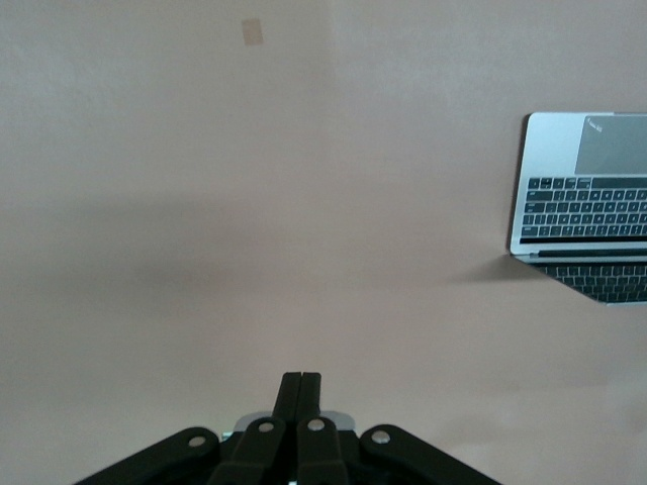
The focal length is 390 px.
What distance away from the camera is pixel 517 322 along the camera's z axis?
655 mm

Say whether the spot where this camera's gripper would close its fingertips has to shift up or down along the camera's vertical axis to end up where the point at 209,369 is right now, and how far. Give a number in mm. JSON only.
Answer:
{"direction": "down", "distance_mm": 142}

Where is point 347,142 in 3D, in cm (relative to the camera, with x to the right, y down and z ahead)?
(2.9, -14.7, 55.3)

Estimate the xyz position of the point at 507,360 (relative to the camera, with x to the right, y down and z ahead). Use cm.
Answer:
(31.5, 19.7, 67.6)

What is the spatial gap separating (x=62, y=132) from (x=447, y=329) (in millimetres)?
645

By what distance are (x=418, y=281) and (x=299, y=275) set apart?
0.615 ft

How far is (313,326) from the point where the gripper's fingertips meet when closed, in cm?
47.7

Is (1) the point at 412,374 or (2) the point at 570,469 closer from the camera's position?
(1) the point at 412,374

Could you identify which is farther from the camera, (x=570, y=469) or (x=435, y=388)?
(x=570, y=469)

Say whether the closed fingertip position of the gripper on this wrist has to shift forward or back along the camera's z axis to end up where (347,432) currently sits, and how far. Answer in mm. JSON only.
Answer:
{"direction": "back", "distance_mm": 43}

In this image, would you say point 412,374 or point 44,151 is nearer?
point 44,151

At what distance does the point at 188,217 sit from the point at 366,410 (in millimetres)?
446

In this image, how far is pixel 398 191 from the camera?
0.578 meters

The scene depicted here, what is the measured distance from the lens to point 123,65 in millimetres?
508

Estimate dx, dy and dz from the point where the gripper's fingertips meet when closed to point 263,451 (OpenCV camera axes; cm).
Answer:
(-0.7, -0.6, -5.7)

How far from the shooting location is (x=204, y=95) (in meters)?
0.525

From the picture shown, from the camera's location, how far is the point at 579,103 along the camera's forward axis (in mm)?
554

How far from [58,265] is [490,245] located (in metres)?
0.661

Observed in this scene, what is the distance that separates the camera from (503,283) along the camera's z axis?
0.632 metres

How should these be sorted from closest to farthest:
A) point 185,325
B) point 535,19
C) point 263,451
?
point 263,451 → point 535,19 → point 185,325

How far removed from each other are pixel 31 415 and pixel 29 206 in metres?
0.366

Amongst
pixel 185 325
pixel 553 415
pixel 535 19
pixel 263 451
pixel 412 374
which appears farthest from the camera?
pixel 553 415

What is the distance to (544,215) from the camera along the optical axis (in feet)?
1.952

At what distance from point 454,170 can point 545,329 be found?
327mm

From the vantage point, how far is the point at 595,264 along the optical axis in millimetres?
570

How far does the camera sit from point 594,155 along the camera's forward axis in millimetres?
571

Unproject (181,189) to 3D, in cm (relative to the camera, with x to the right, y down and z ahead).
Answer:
(-20.8, -8.2, 56.0)
